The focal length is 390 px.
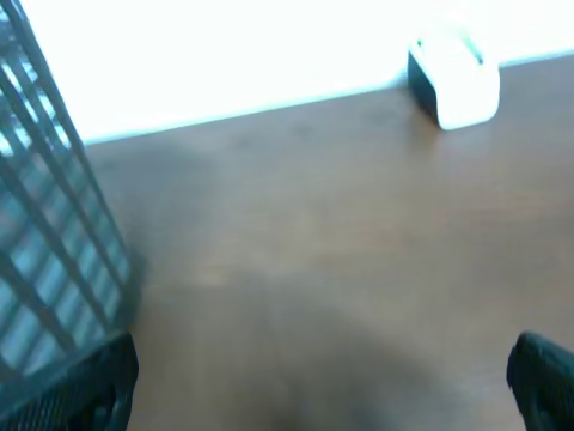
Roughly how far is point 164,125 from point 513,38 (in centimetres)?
56.8

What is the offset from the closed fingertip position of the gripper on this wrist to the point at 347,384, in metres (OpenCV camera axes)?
(0.036, 0.085, 0.175)

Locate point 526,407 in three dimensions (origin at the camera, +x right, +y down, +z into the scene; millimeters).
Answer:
(55, 44, 84)

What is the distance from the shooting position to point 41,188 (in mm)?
236

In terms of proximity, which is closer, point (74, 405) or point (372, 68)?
point (74, 405)

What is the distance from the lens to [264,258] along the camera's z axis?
37.4 cm

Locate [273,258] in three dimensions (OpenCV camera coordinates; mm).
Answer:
(-12, 40, 372)

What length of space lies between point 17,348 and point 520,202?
0.41 meters

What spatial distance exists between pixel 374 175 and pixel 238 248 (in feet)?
0.58

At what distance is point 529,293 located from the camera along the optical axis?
0.30 m

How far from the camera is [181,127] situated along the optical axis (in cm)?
60.9

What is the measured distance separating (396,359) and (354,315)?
0.159ft

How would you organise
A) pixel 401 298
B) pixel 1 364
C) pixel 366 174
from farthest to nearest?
pixel 366 174, pixel 401 298, pixel 1 364

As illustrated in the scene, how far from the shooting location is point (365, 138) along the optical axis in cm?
50.8

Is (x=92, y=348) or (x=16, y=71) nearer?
(x=92, y=348)

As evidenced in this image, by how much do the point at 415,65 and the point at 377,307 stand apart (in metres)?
0.35

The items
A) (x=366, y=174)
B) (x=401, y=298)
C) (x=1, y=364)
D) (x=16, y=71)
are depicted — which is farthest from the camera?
(x=366, y=174)

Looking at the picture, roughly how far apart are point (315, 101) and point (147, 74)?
9.75 inches

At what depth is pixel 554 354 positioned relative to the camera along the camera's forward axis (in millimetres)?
75

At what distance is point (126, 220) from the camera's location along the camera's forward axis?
17.66 inches

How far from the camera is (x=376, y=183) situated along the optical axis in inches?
17.01

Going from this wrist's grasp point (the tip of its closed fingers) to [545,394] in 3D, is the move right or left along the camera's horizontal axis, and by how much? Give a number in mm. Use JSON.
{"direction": "right", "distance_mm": 47}

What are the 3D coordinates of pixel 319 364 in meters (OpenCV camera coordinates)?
(0.025, 0.109, 0.284)

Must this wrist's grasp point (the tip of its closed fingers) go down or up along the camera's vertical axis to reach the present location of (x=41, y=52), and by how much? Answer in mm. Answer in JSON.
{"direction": "up", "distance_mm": 135}

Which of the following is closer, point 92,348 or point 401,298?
point 92,348

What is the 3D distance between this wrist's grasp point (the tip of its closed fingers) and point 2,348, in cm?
17.6

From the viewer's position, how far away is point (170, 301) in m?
0.35
